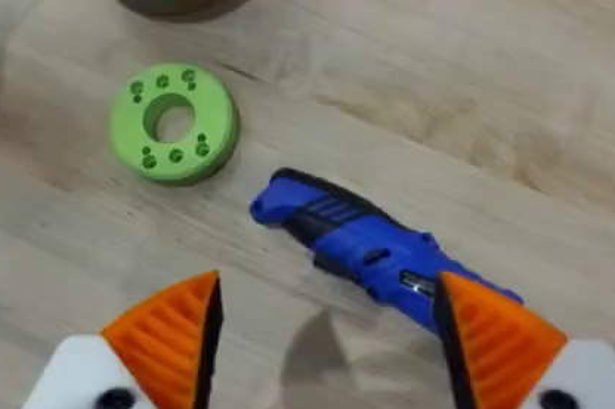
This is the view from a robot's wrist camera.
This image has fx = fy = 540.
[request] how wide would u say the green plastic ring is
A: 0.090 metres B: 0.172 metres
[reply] A
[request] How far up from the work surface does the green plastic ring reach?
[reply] 0.021 metres.
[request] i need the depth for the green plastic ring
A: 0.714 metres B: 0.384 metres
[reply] B
